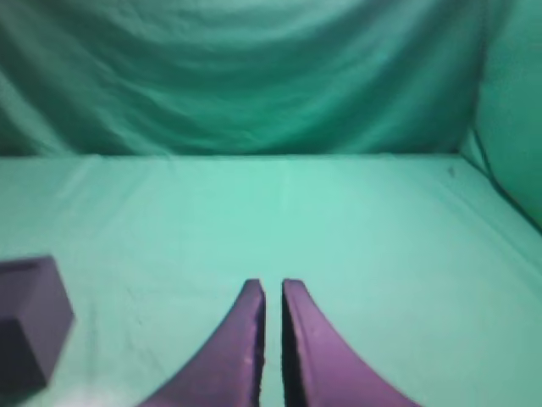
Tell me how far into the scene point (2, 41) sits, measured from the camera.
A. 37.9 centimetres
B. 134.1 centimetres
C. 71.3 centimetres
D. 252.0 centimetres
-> C
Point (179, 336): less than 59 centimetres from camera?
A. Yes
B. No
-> A
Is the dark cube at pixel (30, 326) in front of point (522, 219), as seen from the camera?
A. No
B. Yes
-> B
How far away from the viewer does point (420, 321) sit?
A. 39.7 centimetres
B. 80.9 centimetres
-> A
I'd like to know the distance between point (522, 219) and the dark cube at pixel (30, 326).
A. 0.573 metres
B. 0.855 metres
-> A
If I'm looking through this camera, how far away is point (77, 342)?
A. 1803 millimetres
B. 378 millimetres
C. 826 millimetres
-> B
